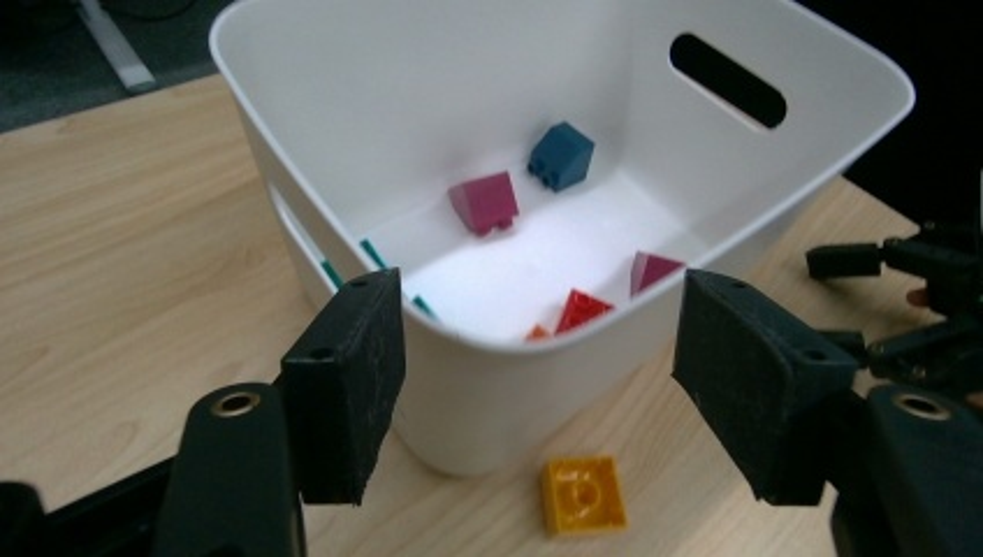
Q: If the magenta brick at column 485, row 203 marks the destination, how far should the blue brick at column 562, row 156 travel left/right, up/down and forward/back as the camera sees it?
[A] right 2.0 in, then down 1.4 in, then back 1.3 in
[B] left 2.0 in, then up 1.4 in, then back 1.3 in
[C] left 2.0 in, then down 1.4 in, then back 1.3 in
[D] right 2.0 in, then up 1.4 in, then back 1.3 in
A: [C]
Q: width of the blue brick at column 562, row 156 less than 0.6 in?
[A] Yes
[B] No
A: [B]
